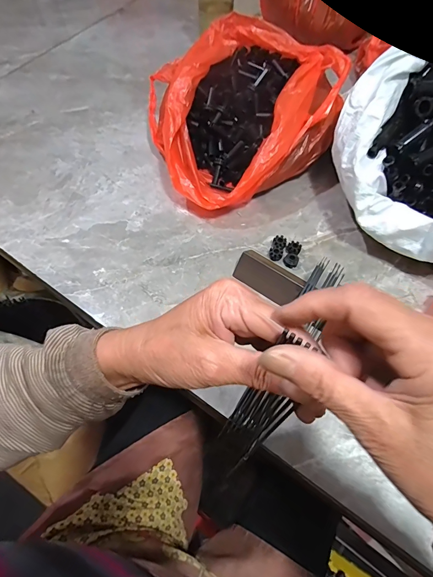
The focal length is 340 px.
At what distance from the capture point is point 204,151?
539 millimetres

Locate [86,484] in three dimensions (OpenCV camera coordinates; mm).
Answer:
(-187, 281, 492)

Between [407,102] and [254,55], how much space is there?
0.961ft

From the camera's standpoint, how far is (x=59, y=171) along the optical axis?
0.56 meters

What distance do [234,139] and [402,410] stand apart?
0.48 meters

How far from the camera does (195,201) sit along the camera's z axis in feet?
1.64

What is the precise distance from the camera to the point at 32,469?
36.89 inches

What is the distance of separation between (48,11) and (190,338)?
42.37 inches

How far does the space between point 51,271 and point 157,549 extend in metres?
0.38

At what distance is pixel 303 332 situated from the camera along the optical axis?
196mm

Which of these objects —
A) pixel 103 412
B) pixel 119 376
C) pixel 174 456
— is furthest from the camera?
pixel 174 456

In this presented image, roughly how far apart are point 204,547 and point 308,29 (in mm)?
951

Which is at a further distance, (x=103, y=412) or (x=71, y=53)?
(x=71, y=53)

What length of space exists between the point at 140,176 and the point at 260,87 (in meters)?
0.23

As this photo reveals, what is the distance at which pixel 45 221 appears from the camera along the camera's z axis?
0.52 meters

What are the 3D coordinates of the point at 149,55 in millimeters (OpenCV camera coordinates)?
(-146, -505, 745)

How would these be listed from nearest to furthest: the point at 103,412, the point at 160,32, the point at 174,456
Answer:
the point at 103,412 < the point at 174,456 < the point at 160,32

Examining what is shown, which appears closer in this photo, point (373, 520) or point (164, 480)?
point (373, 520)

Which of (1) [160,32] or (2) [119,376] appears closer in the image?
(2) [119,376]

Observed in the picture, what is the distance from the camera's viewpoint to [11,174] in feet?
1.86

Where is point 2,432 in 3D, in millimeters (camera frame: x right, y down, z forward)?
(-163, 110, 261)

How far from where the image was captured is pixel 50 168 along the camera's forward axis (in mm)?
571

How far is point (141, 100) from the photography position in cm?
65.8
